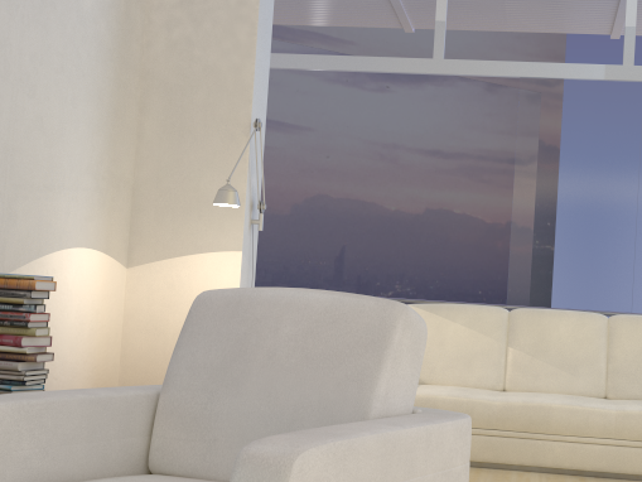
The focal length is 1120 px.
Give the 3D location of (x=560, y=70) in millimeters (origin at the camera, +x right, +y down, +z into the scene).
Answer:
(1944, -1387, 8985)

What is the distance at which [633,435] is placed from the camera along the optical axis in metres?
5.68

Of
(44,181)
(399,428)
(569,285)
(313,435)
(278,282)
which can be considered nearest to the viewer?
(313,435)

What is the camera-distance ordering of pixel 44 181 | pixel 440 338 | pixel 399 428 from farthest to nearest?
pixel 440 338, pixel 44 181, pixel 399 428

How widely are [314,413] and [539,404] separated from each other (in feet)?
11.2

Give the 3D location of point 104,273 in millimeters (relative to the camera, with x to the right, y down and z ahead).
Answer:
(-1242, 186, 6521)

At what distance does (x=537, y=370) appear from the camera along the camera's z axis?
6.34 m

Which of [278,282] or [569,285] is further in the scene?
[278,282]

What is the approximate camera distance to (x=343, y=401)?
2578 millimetres

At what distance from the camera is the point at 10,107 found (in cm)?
531

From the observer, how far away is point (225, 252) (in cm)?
675

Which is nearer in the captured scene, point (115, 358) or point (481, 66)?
point (115, 358)

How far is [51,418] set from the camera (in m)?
2.56

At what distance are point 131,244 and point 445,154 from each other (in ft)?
29.2

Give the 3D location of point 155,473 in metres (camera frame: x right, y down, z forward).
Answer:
(-0.41, 0.58, 2.83)

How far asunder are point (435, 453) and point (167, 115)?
472 cm

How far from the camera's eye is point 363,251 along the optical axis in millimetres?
14574

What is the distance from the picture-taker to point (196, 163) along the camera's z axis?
22.4ft

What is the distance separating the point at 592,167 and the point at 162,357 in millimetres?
4004

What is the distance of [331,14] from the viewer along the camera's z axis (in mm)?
10522

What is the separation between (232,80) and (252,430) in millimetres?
4402

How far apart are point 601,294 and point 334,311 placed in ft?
21.4

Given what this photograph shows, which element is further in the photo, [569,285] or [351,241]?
[351,241]
